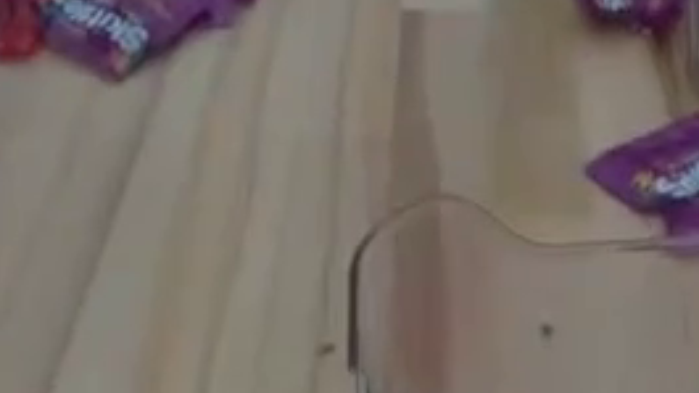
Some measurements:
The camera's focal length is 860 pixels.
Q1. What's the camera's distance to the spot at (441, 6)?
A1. 48.5 centimeters

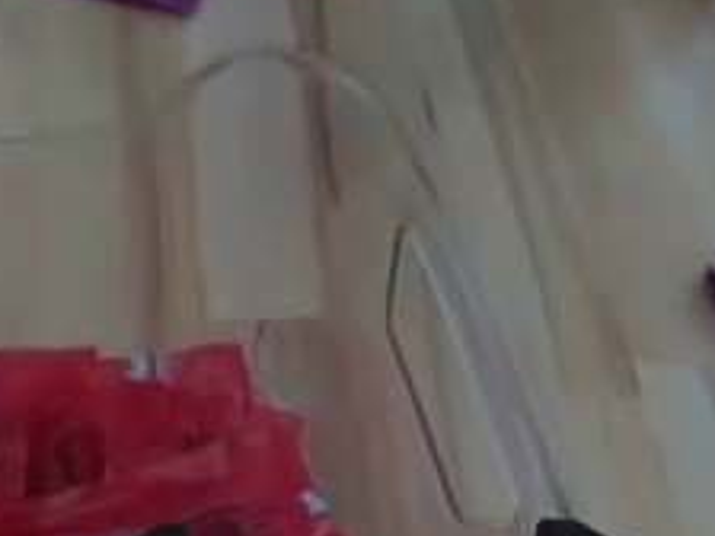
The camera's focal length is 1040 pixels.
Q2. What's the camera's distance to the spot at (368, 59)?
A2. 42.4 centimeters

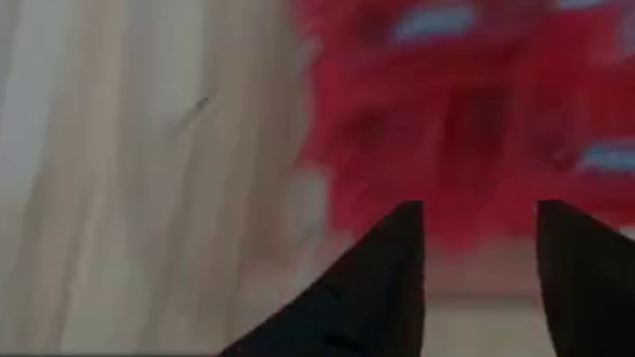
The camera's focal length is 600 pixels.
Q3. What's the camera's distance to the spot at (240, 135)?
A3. 25.3 centimeters

